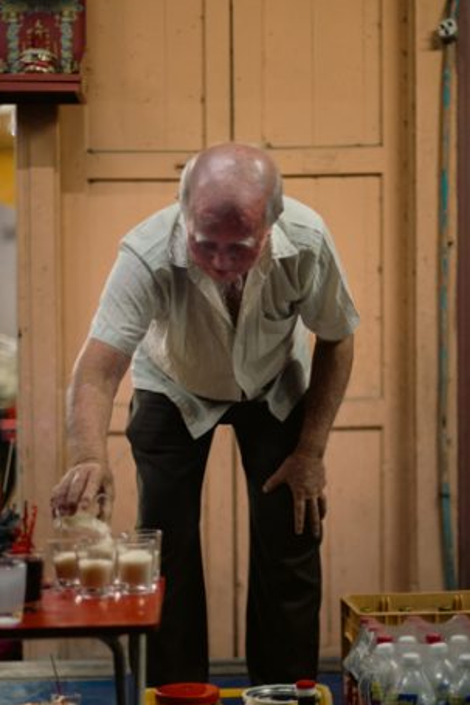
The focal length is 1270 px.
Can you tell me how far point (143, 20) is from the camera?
4.56 m

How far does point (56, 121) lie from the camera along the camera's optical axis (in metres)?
4.48

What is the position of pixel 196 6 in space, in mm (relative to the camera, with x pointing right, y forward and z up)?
(-138, 4556, 1222)

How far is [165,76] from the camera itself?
456 cm

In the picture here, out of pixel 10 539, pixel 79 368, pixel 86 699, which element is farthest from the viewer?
pixel 86 699

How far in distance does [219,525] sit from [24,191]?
4.48 ft

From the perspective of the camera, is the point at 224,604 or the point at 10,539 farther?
the point at 224,604

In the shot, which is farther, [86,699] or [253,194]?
[86,699]

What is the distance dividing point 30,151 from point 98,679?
1840 mm

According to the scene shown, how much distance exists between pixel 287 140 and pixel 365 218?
0.39 m

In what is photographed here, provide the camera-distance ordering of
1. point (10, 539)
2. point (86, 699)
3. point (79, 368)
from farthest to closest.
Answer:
point (86, 699)
point (79, 368)
point (10, 539)

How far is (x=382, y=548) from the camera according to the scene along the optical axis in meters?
4.57

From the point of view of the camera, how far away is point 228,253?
9.49ft

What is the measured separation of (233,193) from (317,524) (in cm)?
99

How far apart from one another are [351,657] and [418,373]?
4.62 feet

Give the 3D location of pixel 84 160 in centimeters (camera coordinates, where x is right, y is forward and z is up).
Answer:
(-54, 454, 68)

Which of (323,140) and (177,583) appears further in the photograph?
(323,140)

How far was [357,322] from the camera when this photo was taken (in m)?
3.40

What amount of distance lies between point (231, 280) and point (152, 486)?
0.71 meters

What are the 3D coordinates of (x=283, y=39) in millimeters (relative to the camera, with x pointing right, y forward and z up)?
(170, 4565, 1108)

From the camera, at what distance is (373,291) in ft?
15.0

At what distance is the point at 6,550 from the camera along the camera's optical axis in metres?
2.53

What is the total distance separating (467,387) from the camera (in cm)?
456
